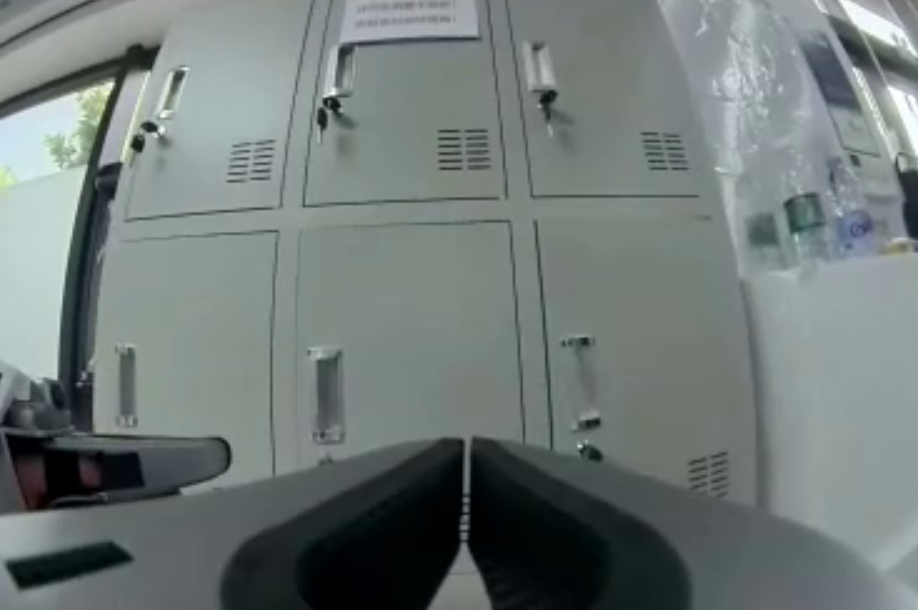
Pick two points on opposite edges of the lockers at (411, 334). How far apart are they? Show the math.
True size ≈ 25.8 cm
Edges: (295, 342), (515, 327)
Size in pixels = √((515 - 295)² + (342 - 327)²) = 221 px
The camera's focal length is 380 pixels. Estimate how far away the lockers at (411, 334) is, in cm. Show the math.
Depth = focal length · true size / size in pixels = 380 · 25.8 / 221 = 44.4 cm
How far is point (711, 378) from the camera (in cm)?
41.9
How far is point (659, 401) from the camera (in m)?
0.41
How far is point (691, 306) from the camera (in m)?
0.44
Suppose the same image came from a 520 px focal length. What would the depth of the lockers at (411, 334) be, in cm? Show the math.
Depth = focal length · true size / size in pixels = 520 · 25.8 / 221 = 60.7 cm
